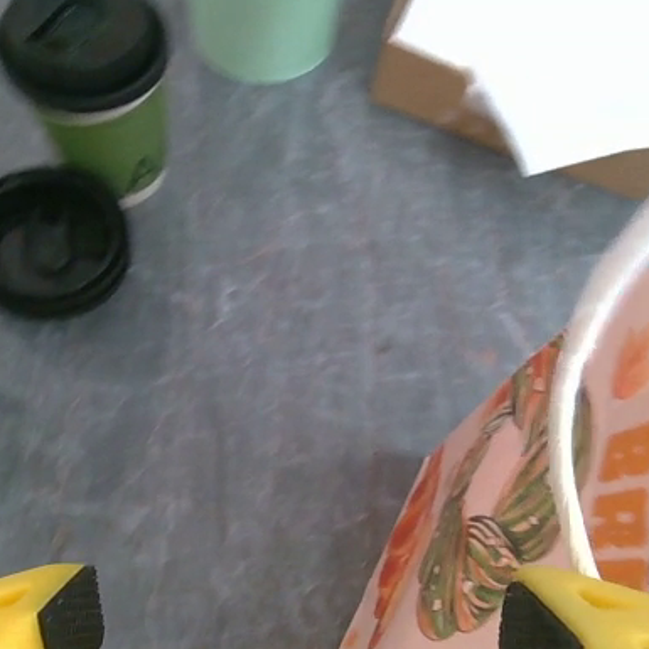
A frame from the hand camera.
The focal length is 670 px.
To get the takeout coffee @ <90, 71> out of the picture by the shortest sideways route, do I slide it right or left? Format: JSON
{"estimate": "left"}
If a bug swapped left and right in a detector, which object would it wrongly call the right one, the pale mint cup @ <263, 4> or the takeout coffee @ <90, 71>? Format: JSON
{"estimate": "the takeout coffee"}
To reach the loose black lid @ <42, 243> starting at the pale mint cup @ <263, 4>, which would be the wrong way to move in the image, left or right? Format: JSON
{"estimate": "right"}
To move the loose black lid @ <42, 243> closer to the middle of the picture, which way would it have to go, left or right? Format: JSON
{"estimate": "right"}
